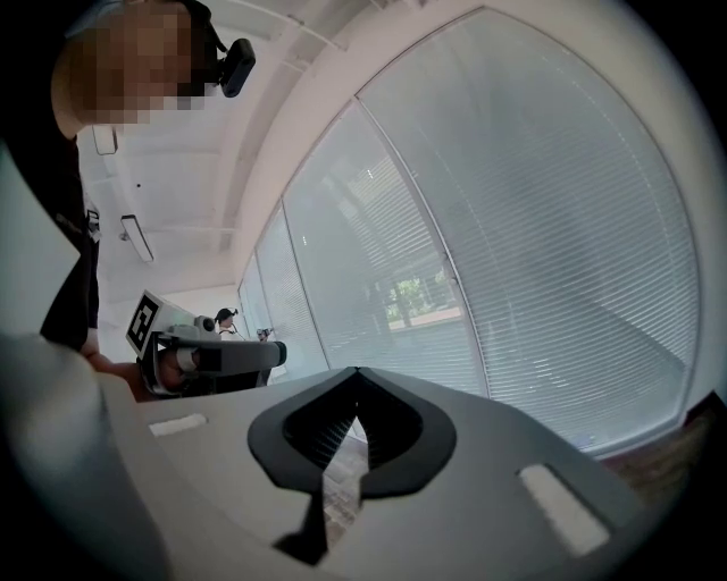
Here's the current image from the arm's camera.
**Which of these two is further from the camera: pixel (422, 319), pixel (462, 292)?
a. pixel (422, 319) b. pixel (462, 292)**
a

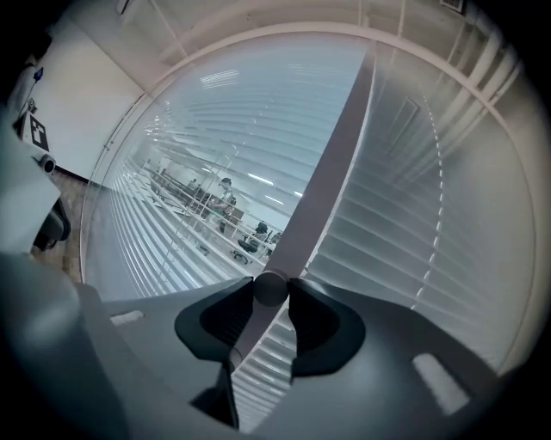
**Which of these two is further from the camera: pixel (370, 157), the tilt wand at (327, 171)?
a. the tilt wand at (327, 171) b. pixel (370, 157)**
b

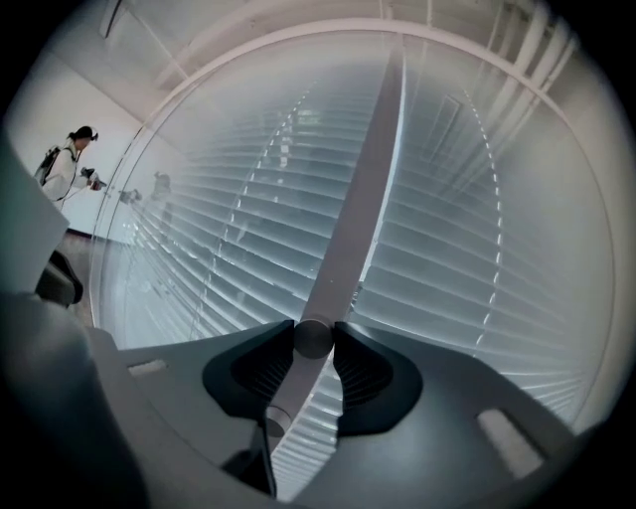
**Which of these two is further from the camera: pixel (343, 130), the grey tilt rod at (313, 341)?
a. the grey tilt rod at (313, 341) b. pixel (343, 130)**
b

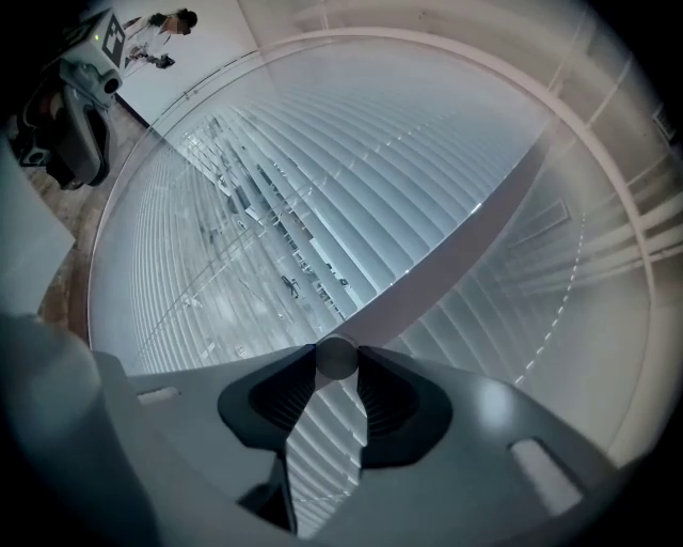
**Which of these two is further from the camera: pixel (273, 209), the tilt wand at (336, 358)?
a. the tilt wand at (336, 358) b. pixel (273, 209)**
b

